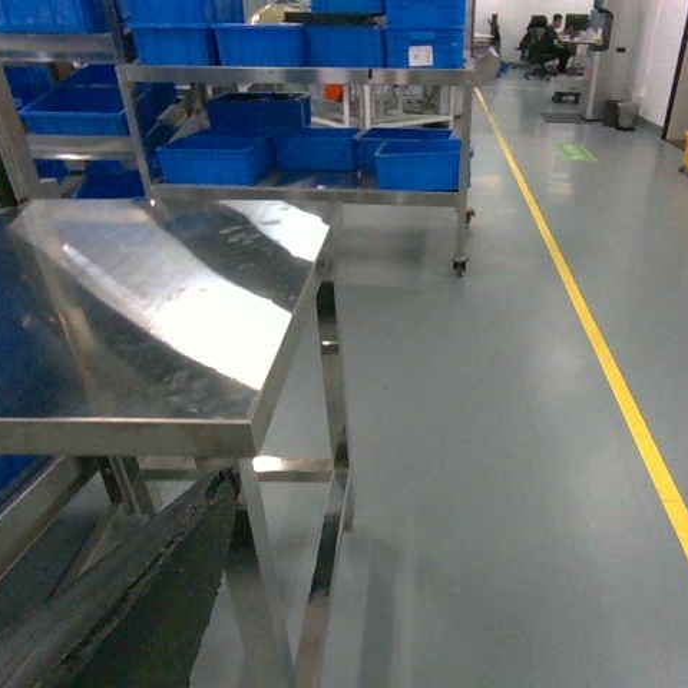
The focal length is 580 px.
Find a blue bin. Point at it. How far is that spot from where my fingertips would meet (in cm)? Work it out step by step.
Where the fingertips would meet: at (465, 487), depth ~ 10.1 cm
Blue bin: at (245, 43), depth ~ 233.8 cm
Forward = object depth - fingertip depth = 233.8 - 10.1 = 223.7 cm
Right of the fingertips ~ -69.7 cm
Down from the fingertips ~ -130.2 cm
Total distance = sqrt(forward**2 + right**2 + down**2) = sqrt(223.7**2 + (-69.7)**2 + (-130.2)**2) = 268.1 cm
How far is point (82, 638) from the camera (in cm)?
6.2
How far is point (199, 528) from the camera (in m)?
0.083
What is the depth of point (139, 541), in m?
0.078
